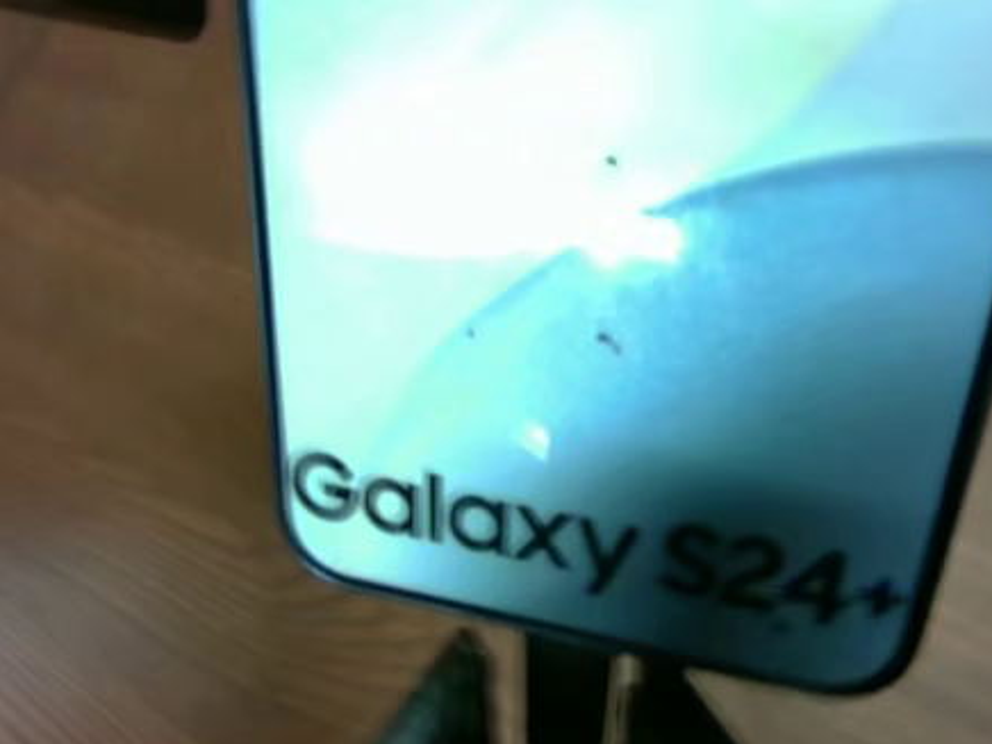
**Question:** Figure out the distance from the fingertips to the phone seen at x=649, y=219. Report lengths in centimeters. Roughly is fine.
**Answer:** approx 6 cm

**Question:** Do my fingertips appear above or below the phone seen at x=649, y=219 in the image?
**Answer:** below

